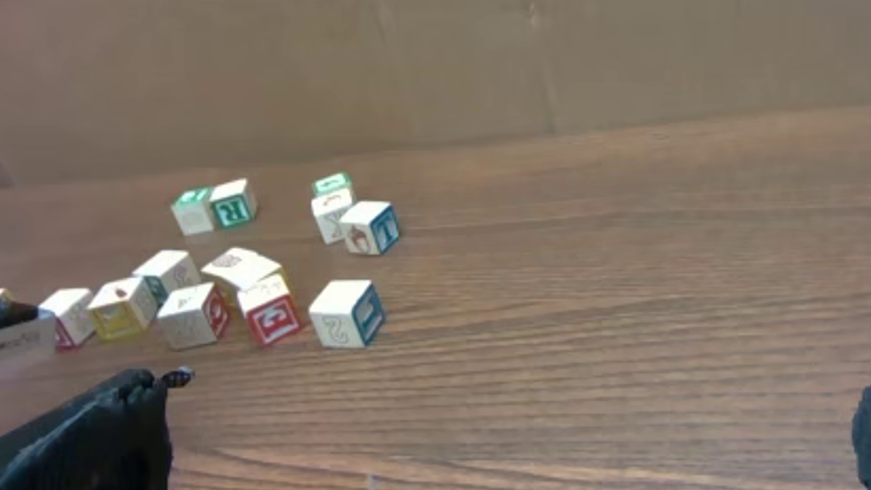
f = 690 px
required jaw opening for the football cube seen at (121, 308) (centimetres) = 4.3
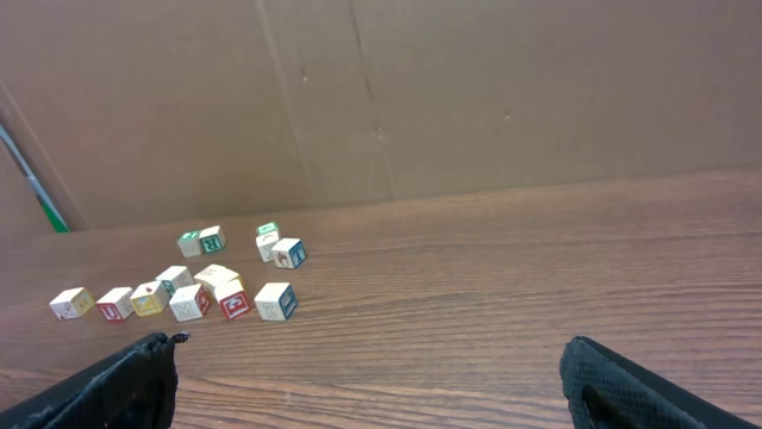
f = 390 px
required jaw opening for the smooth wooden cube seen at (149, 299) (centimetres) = 4.5
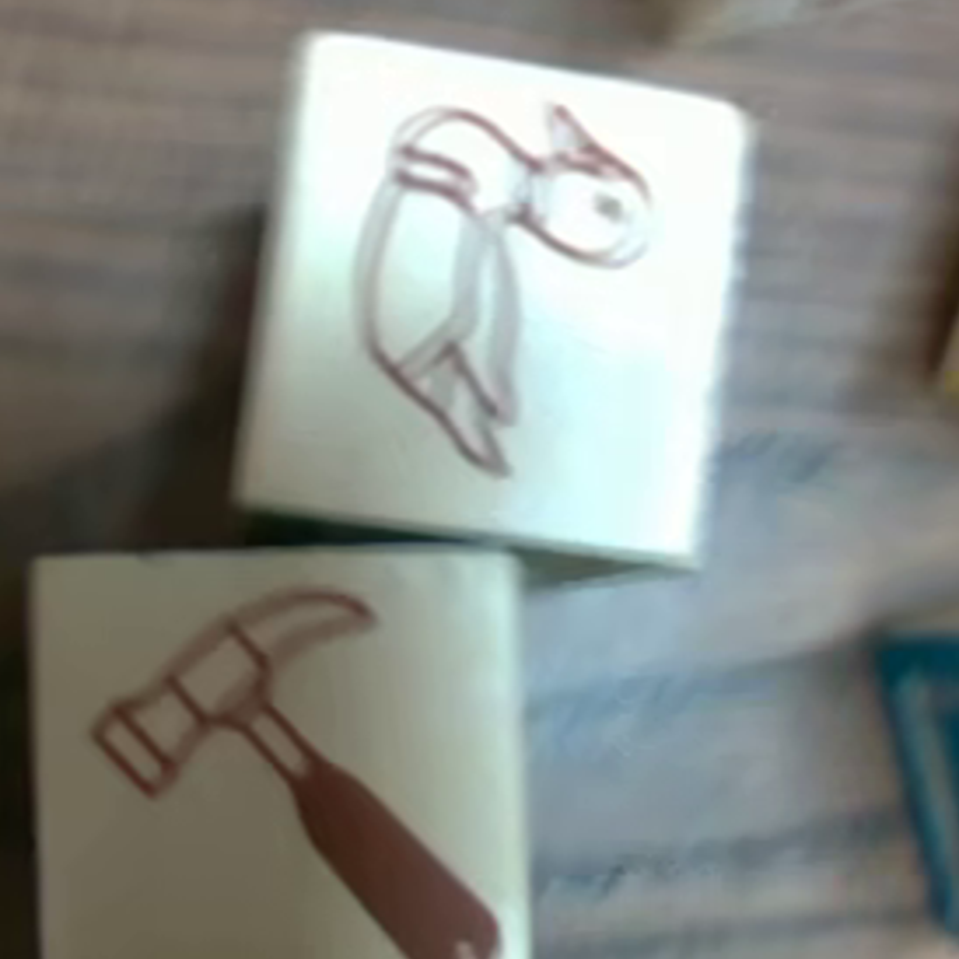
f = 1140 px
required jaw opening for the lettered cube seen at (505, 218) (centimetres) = 2.8
